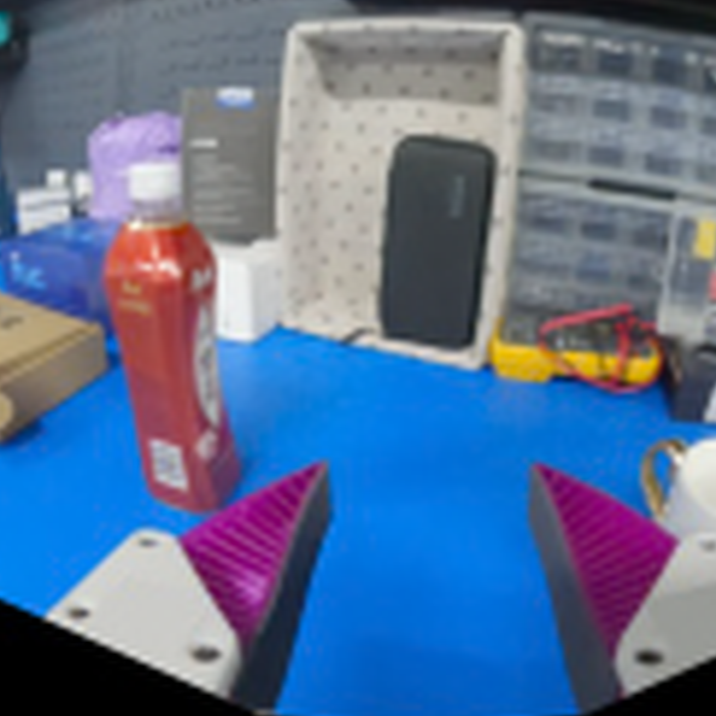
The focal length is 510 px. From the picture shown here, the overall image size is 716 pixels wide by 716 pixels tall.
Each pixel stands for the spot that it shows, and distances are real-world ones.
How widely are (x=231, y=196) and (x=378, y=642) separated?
21.19 inches

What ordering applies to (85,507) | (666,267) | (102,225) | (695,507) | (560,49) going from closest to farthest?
(695,507)
(85,507)
(560,49)
(666,267)
(102,225)

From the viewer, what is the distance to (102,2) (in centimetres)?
86.8

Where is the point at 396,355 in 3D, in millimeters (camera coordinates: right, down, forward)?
(42, -3, 569)

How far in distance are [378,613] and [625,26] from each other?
0.567m

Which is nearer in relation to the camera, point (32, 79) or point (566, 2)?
point (566, 2)

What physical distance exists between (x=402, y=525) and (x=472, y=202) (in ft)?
0.995

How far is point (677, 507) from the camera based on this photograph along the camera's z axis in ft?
0.764

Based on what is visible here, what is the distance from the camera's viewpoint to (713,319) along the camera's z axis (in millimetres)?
432

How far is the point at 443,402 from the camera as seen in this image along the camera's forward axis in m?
0.476

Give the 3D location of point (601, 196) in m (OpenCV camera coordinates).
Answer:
(0.261, -0.169, 0.488)

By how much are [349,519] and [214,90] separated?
0.521 m

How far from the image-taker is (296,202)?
0.573 m

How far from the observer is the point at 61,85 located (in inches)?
39.89

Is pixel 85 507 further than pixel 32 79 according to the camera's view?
No

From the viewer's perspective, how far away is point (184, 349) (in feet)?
0.897

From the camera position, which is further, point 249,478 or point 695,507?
point 249,478

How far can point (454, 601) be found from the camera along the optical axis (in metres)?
0.269

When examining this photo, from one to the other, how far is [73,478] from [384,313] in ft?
1.186

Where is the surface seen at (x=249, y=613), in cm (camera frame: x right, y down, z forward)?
(-2.2, 5.0, 8.8)

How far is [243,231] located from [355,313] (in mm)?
177

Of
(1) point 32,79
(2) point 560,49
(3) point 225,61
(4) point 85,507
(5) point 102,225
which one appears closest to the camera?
(4) point 85,507

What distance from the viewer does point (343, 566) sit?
0.297 meters
